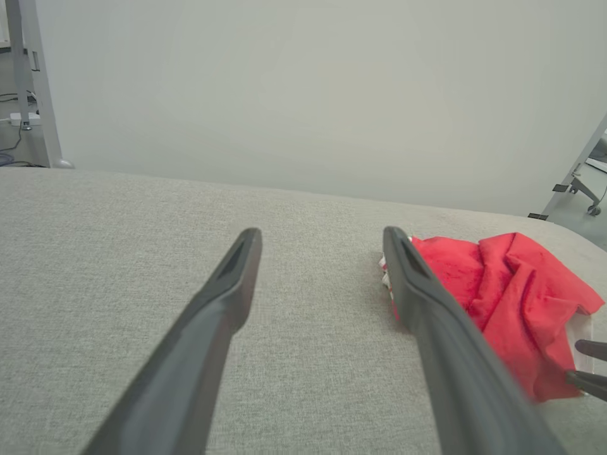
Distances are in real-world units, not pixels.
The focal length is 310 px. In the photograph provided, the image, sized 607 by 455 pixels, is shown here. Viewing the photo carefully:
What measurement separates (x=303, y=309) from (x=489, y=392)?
22.0cm

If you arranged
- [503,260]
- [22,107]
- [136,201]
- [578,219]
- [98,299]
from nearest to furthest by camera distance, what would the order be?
[98,299] → [503,260] → [136,201] → [22,107] → [578,219]

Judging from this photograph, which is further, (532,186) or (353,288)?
(532,186)

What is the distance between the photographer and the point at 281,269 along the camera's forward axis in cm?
30.4

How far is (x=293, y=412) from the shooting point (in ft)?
0.66

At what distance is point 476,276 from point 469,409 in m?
0.25

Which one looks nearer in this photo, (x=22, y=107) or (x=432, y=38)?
(x=432, y=38)

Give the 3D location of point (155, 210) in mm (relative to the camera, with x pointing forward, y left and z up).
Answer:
(351, 168, 20)

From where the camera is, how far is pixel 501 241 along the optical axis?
0.968ft

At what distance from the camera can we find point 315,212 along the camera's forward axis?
41.9cm

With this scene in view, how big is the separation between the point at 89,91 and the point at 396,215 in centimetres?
60.5

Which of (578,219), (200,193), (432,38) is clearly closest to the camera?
(200,193)

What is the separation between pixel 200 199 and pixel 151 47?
0.35 m

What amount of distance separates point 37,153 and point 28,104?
0.35 m

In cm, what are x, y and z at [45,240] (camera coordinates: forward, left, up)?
(27.9, 23.5, -1.2)

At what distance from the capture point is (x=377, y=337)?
260 mm

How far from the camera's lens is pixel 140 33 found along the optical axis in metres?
0.52

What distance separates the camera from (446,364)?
63mm

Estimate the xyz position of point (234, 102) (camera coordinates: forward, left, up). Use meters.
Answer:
(0.599, 0.136, 0.246)

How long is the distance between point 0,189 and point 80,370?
0.28 meters

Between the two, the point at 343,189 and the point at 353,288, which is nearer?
the point at 353,288

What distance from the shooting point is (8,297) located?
225mm

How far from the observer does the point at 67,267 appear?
25.8cm
